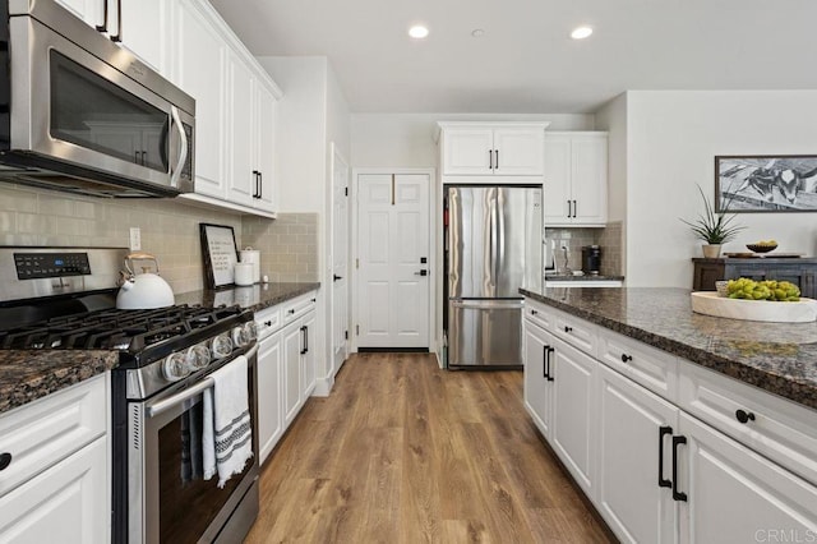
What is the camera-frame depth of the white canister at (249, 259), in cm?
296.3
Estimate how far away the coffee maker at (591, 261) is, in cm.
447.7
